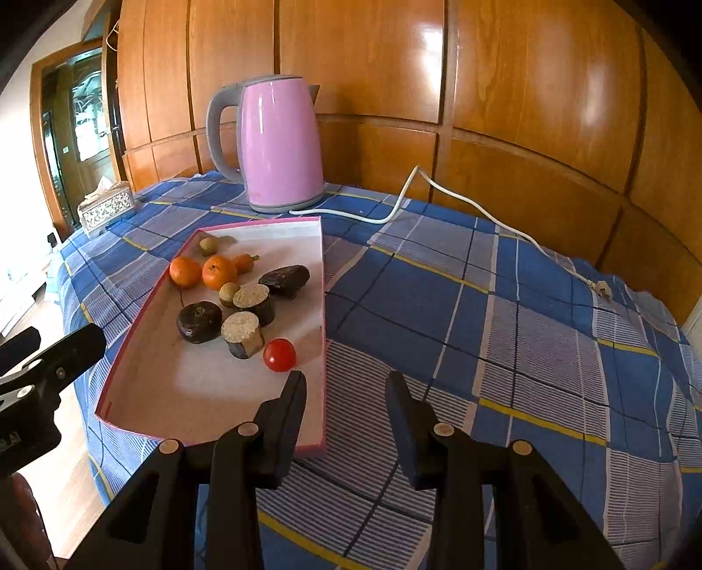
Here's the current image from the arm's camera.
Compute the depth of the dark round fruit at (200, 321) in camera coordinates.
I'd estimate 21.4 cm.
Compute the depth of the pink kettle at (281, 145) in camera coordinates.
I'd estimate 35.9 cm.
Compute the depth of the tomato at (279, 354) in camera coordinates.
I'd estimate 19.2 cm.
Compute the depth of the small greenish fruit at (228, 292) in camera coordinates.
I'd estimate 24.2 cm.
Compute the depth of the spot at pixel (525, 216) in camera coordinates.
I'd estimate 40.1 cm.
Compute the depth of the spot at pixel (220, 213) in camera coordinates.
I'd estimate 45.1 cm.
